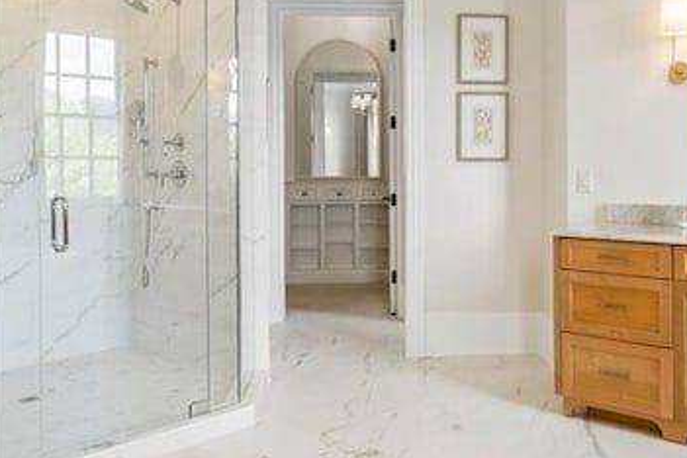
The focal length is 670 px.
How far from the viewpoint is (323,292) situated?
638 cm

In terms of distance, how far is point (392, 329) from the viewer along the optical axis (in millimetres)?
4912

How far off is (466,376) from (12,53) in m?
2.87

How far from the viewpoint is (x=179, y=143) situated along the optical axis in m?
3.77

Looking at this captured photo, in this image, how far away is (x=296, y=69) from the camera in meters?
6.69

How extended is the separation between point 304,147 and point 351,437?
4.18 metres

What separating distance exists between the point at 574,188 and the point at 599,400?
113cm

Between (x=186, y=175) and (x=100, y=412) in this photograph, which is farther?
(x=186, y=175)

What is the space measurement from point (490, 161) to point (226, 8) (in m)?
1.77

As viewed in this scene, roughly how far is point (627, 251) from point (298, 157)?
14.3 feet

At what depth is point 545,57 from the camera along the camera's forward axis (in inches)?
154

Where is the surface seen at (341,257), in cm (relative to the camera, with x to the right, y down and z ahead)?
(0, 28, 689)

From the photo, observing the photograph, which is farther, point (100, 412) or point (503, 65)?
point (503, 65)

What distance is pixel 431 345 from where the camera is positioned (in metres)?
4.18

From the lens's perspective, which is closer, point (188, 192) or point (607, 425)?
point (607, 425)

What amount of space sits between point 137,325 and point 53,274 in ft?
1.76

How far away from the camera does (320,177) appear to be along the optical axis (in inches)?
267

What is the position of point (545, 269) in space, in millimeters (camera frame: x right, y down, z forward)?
(1249, 247, 4023)

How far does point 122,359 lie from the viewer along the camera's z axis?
3997 millimetres

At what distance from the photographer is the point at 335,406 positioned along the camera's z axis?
3392mm

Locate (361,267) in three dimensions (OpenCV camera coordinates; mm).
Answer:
(201, 382, 6895)
